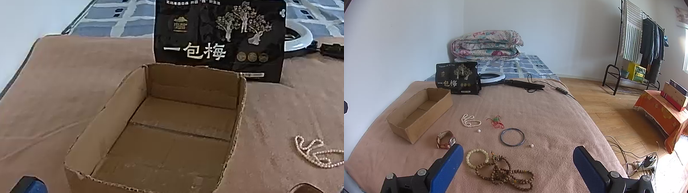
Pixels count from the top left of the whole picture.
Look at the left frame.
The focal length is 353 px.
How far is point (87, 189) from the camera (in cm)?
35.3
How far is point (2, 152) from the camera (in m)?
0.46
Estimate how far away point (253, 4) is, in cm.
60.2
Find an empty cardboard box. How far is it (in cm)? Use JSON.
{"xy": [158, 147], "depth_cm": 47.2}
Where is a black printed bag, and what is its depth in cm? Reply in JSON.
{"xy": [220, 45], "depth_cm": 62.5}
